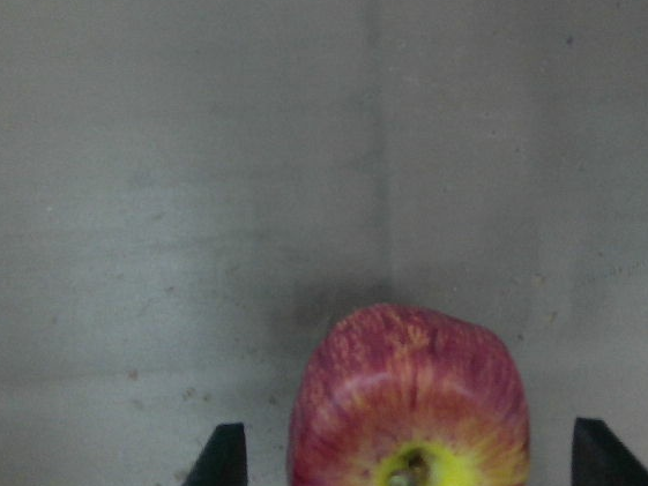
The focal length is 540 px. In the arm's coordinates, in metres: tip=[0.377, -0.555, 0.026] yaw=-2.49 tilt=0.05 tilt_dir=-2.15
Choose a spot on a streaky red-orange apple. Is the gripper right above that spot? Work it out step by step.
Streaky red-orange apple: pixel (411, 426)
Spot straight below the gripper: (406, 436)
Gap right in the picture ≈ -0.003 m
Gap up in the picture ≈ 0.020 m
Picture right, in the arm's axes = (cos(yaw), sin(yaw)) = (cos(-2.49), sin(-2.49)) = (-0.795, -0.606)
Picture up, in the arm's axes = (-sin(yaw), cos(yaw)) = (0.606, -0.795)
Move = gap right · picture right + gap up · picture up = -0.003 · (-0.795, -0.606) + 0.020 · (0.606, -0.795) = (0.015, -0.014) m
New position = tip + move = (0.377, -0.555) + (0.015, -0.014) = (0.392, -0.569) m
Distance to move = √(0.015² + (-0.014)²) = 0.021 m
Lined up (within 0.02 m)? 0.021 ≥ 0.02, so no
